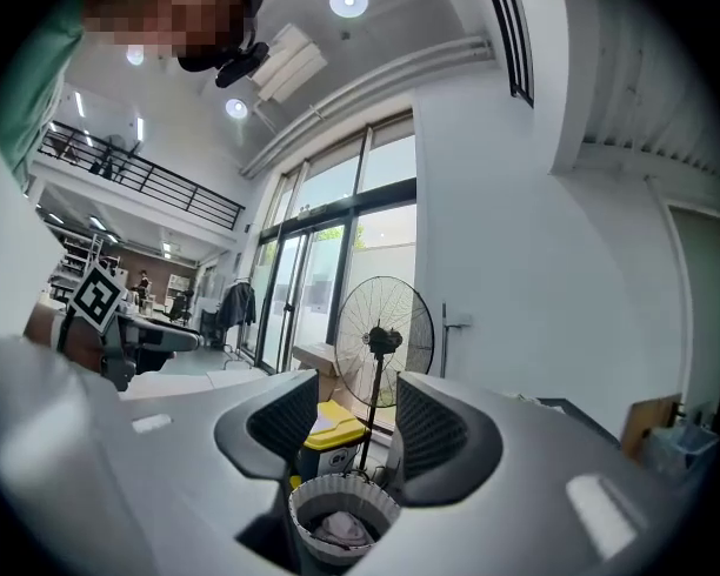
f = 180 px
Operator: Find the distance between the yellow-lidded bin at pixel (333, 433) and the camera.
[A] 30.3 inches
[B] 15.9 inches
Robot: [A]
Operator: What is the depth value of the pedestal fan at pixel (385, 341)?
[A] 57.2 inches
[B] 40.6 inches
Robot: [B]
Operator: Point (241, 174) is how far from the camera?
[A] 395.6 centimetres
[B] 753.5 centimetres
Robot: [A]
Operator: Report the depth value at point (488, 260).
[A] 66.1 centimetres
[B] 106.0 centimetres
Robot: [B]
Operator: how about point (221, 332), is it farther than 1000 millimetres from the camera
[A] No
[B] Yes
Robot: [B]
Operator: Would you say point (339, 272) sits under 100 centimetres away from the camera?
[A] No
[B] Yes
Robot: [A]
